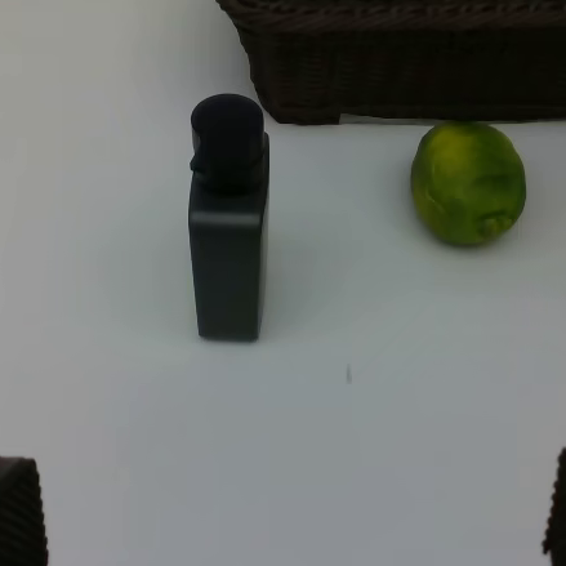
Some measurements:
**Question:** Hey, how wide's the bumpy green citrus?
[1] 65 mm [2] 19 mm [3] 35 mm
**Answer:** 1

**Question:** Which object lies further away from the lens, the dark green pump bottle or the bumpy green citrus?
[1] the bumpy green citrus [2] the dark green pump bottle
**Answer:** 1

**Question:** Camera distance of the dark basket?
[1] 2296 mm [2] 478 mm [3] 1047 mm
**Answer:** 2

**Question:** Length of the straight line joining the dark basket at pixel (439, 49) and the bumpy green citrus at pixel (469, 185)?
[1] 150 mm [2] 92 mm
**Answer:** 2

